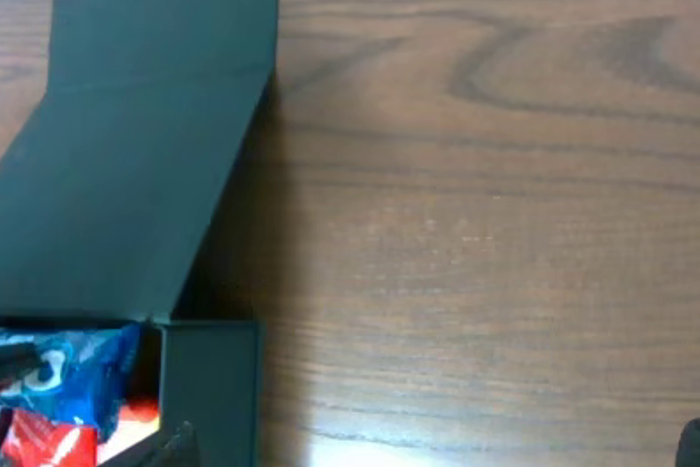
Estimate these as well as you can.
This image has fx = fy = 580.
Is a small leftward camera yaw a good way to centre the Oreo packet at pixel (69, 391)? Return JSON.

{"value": "yes"}

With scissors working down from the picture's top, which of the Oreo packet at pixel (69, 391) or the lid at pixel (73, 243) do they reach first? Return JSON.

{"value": "the lid"}

